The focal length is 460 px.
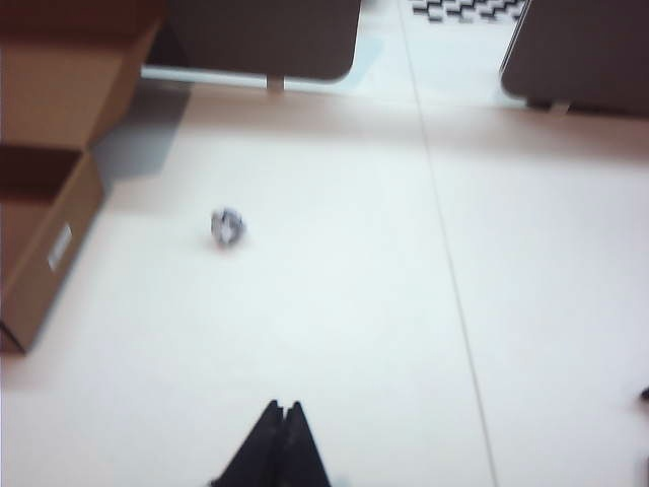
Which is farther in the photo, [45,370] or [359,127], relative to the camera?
[359,127]

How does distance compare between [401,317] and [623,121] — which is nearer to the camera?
[401,317]

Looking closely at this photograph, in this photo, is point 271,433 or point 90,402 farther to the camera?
point 90,402

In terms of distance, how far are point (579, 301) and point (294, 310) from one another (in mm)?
273

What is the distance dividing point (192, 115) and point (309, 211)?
0.727 ft

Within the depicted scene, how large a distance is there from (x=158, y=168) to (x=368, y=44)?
0.43m

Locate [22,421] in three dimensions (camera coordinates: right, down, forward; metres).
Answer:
(-0.219, 0.128, 0.329)

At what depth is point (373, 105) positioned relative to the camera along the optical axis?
0.64 meters

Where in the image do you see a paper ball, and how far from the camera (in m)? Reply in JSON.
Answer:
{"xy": [226, 226], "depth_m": 0.436}

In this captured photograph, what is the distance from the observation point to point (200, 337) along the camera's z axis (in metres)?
0.39

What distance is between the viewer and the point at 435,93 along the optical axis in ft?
2.22

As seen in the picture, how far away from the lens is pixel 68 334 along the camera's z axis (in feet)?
1.23

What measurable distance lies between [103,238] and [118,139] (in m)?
0.16

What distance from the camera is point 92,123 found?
45.8 cm

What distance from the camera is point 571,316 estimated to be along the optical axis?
433mm

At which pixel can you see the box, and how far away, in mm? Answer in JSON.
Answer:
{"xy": [47, 254], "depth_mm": 371}

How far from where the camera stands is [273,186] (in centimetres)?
51.4

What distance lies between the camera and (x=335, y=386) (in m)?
0.37

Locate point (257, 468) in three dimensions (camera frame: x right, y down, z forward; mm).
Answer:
(-12, 38, 78)
